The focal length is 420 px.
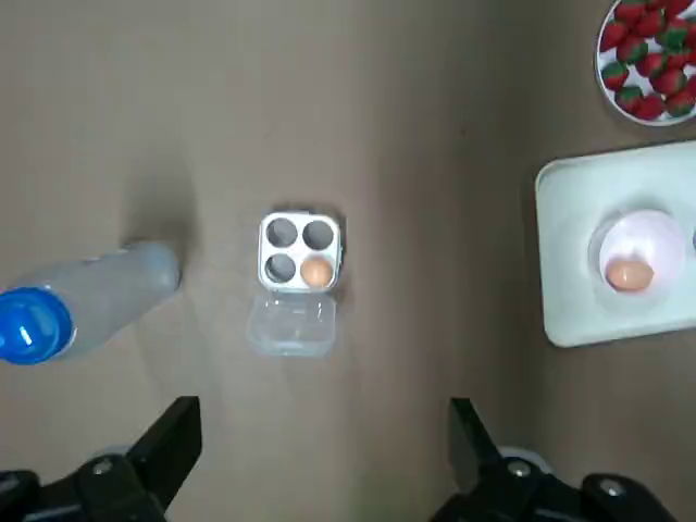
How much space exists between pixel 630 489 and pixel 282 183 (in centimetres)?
52.5

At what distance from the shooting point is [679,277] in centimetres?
60.6

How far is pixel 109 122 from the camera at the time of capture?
1.779ft

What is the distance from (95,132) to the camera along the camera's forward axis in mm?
543

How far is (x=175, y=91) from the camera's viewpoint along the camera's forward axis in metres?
0.540

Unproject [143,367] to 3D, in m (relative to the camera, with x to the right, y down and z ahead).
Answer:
(-0.293, 0.142, 0.594)

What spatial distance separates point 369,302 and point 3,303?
40.2 cm

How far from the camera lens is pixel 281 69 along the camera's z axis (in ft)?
1.779

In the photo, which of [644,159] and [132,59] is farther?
[644,159]

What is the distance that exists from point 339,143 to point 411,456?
18.42 inches

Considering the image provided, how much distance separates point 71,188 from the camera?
55.3 cm

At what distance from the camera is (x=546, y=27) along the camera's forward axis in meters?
0.549

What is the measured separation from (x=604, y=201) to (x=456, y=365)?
0.311m

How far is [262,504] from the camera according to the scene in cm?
63.3

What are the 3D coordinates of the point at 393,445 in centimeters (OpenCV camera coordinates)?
(6.5, 26.7, 62.9)

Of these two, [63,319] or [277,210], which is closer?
[63,319]

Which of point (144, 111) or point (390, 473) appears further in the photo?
point (390, 473)

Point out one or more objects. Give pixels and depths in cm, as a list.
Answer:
- egg [629,273]: 57.0 cm
